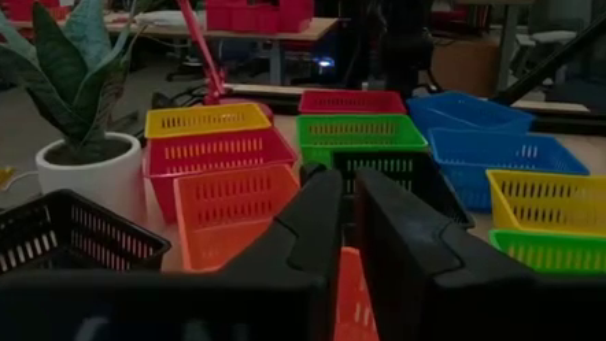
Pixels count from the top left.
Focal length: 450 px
Q: Is a leftward sweep from the image centre the one that risks meeting the black basket at pixel (58,232)?
A: Yes
Q: If an object sitting exactly at the photo's centre swapped places with the black basket at pixel (58,232), which way would the black basket at pixel (58,232) move, right or left?
A: Right
